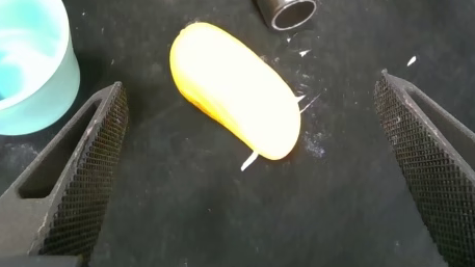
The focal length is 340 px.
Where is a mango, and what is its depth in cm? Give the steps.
Location: (235, 102)
Edge pixels: (174, 40), (298, 134)
Apparent span = sqrt((298 - 174)^2 + (134 - 40)^2) = 156 px
Real span ≈ 11.6 cm
Depth = focal length * real span / apparent span = 340 * 11.6 / 156 = 25.3 cm
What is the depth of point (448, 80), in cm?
35.9
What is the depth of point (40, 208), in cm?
7.2
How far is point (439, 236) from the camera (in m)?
0.086
